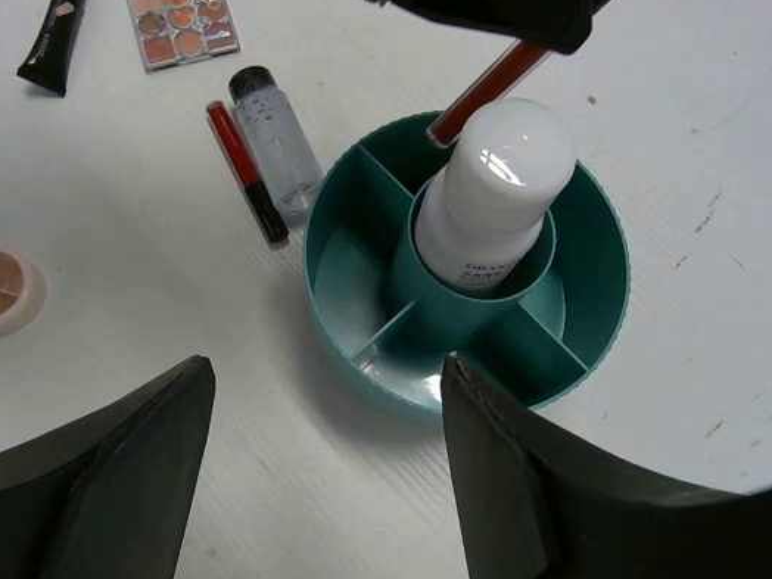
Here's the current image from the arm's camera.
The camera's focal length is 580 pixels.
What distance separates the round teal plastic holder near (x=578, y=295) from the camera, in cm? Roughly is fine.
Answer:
31cm
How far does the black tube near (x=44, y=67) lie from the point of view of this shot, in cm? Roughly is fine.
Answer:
37cm
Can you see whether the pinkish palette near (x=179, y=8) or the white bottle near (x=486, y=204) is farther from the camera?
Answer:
the pinkish palette
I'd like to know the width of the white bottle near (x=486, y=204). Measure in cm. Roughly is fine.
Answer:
4cm
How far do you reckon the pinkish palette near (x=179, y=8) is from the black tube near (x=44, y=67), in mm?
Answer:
99mm
